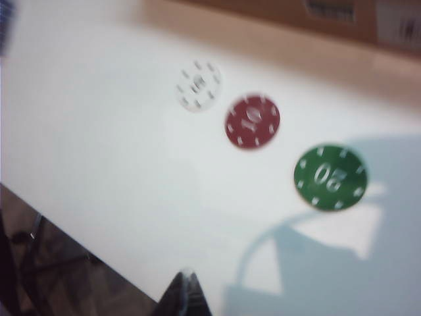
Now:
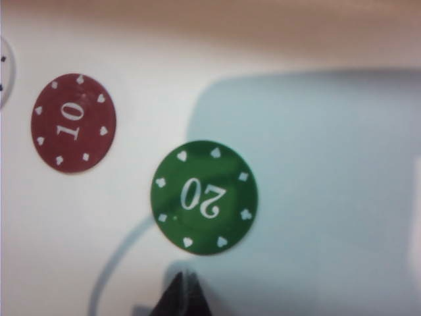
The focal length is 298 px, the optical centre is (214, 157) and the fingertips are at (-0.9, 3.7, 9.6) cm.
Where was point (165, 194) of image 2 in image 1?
[304, 172]
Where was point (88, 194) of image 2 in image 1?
[252, 163]
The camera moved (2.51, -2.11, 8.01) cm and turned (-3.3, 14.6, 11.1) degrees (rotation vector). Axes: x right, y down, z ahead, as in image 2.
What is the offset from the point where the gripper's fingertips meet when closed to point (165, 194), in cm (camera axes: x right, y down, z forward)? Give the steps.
Same point in image 1: (304, 172)
Lens distortion: small
Corrected for the turn = (304, 172) rotated by (3.3, -14.6, -11.1) degrees = (225, 145)
Disparity in x = 225 - 165 = 60 px
Pixels from centre = 225 - 214 = 11 px
Depth = (focal length * move right - pixels from centre * move ahead) / disparity = (298 * 2.51 - 11 * 8.01) / 60 = (747.98 - 88.11) / 60 = 659.87 / 60 = 11.0 cm
Right of the camera = (x - centre x) * depth / focal length = (165 - 214) * 11.0 / 298 = -1.8 cm
Down from the camera = (y - centre y) * depth / focal length = (194 - 157) * 11.0 / 298 = 1.4 cm
Offset = (right, down, depth) - fingertips = (-1.8, 1.4, 11.0) - (-0.9, 3.7, 9.6) = (-0.9, -2.3, 1.4) cm
Between the fingers? no
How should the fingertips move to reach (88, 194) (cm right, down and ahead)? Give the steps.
Same point in image 1: (252, 163)
Lens distortion: small
Corrected for the turn = (252, 163) rotated by (3.3, -14.6, -11.1) degrees = (175, 146)
Disparity in x = 175 - 88 = 87 px
Pixels from centre = 175 - 214 = -39 px
Depth = (focal length * move right - pixels from centre * move ahead) / disparity = (298 * 2.51 - (-39) * 8.01) / 87 = (747.98 - (-312.39)) / 87 = 1060.37 / 87 = 12.2 cm
Right of the camera = (x - centre x) * depth / focal length = (88 - 214) * 12.2 / 298 = -5.2 cm
Down from the camera = (y - centre y) * depth / focal length = (194 - 157) * 12.2 / 298 = 1.5 cm
Offset = (right, down, depth) - fingertips = (-5.2, 1.5, 12.2) - (-0.9, 3.7, 9.6) = (-4.3, -2.2, 2.6) cm
Between the fingers? no
